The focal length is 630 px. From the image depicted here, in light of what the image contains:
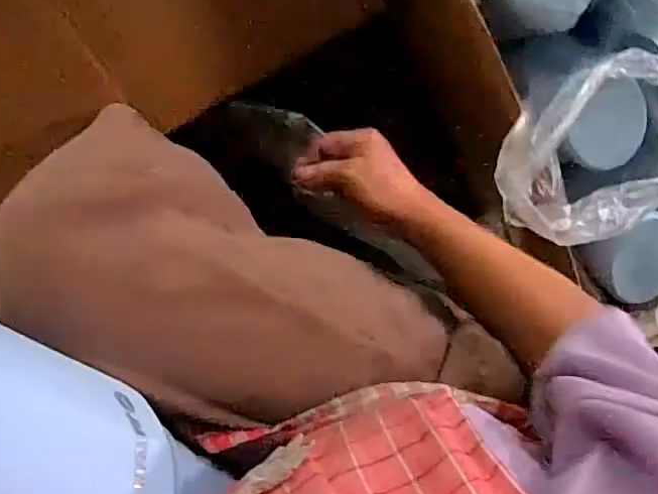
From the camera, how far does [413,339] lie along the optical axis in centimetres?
37.7

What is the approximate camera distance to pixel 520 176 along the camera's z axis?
44.2 centimetres

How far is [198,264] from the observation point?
301 millimetres

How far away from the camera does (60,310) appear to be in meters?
0.278

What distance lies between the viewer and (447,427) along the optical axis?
0.250m

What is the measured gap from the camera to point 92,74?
1.523 ft
